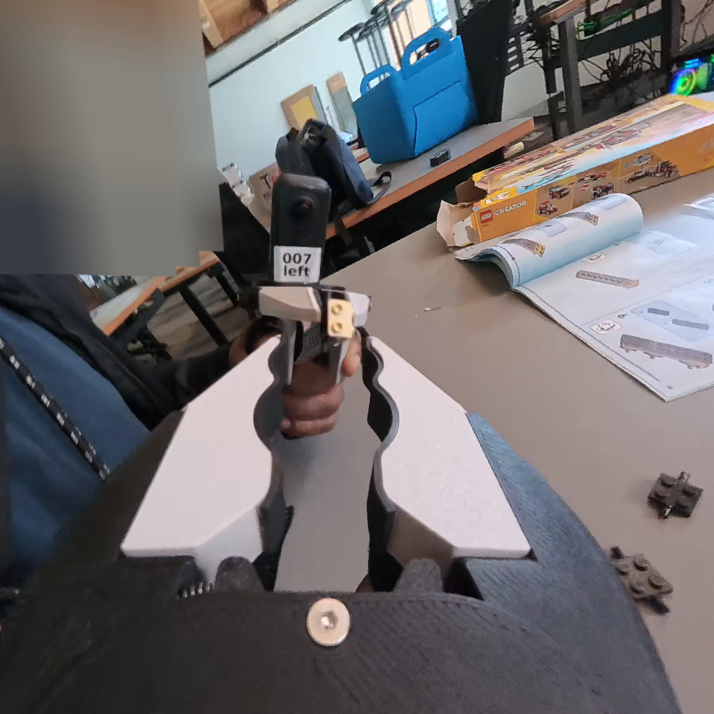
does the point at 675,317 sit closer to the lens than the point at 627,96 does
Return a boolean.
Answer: True
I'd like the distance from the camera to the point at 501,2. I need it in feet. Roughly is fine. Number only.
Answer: 4
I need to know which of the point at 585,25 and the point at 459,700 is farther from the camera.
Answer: point at 585,25
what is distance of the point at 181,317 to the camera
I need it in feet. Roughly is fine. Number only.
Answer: 15
